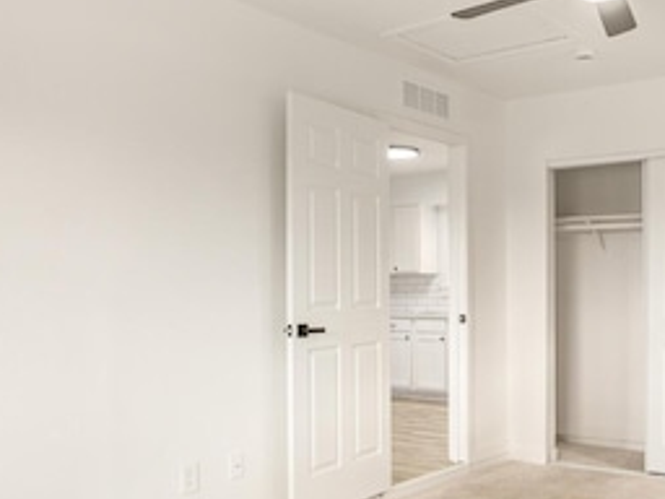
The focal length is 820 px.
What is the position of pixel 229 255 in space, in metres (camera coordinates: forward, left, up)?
(3.94, 0.45, -0.03)

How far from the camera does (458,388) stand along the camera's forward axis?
527 centimetres

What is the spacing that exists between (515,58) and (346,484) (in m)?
2.53

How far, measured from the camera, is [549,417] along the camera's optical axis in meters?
5.43

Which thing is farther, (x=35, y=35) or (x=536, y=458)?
(x=536, y=458)

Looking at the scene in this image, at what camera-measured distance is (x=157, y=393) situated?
3647 mm

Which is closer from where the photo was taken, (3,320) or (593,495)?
(3,320)

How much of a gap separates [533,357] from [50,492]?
3264 millimetres

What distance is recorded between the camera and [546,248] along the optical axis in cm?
544

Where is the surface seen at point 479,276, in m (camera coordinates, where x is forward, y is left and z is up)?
(5.37, -0.99, -0.18)

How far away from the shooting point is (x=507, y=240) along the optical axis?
5633 millimetres

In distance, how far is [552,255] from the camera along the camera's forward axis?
217 inches

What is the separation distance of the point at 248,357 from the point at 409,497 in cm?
140

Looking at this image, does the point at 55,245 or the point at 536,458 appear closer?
the point at 55,245

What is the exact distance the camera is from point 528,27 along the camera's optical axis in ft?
13.4

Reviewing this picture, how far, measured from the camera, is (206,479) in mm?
3802

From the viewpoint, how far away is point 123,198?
3.55 meters

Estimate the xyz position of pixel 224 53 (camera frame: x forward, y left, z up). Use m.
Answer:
(3.93, 0.48, 0.92)

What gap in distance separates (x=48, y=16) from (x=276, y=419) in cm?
205

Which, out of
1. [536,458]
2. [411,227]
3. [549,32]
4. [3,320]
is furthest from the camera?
[411,227]

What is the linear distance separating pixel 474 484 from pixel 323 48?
271 cm

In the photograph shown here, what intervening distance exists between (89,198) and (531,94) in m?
3.18

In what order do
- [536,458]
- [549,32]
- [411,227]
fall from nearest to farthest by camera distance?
[549,32] → [536,458] → [411,227]
